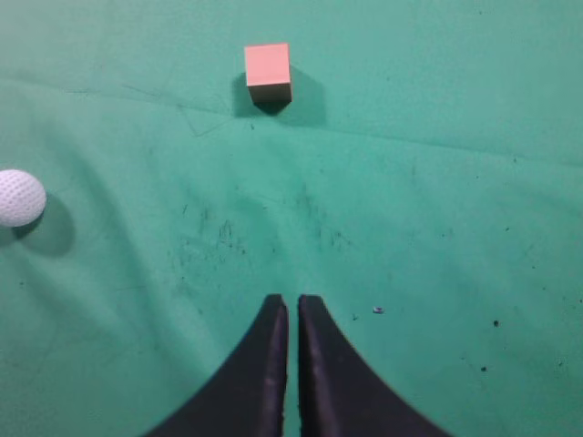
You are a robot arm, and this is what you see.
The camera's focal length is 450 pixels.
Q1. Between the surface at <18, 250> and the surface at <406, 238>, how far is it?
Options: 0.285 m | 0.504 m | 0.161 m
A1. 0.285 m

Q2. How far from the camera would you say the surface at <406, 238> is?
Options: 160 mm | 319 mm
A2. 319 mm

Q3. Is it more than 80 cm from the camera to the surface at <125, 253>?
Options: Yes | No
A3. No

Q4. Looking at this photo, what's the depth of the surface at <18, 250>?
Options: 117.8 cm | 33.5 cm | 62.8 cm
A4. 33.5 cm

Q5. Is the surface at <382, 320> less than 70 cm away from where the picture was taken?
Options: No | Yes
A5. Yes

